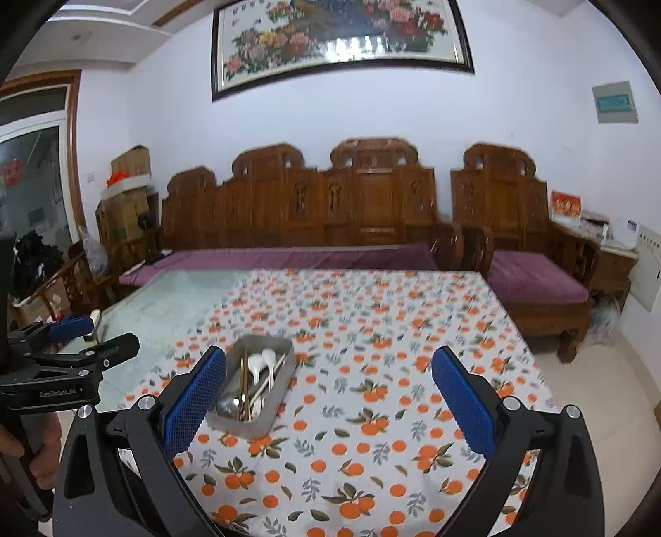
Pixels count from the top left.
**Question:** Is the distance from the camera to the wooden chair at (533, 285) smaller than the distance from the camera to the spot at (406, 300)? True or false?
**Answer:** False

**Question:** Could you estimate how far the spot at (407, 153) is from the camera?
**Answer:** About 1.30 meters

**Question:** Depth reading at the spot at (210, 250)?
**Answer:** About 1.70 meters

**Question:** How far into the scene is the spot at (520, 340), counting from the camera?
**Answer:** About 0.46 meters

